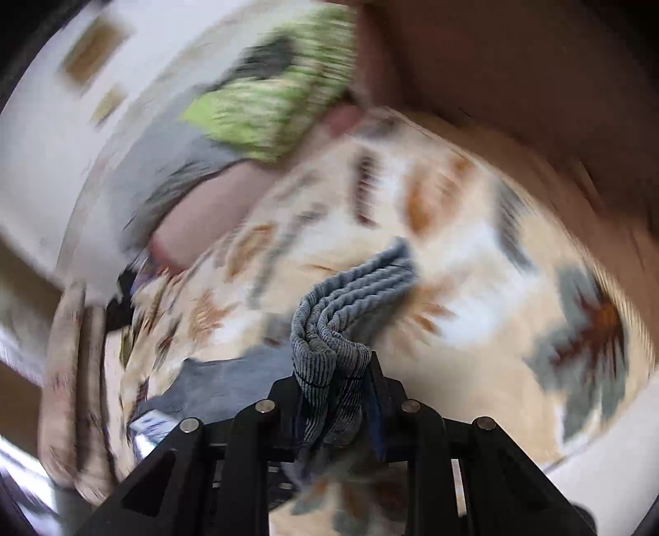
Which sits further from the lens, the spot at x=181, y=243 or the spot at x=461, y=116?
the spot at x=181, y=243
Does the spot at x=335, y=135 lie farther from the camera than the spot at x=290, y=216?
yes
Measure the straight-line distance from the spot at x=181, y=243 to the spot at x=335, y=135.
55.5cm
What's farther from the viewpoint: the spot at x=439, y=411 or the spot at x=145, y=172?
the spot at x=145, y=172
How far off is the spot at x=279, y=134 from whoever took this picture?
48.6cm
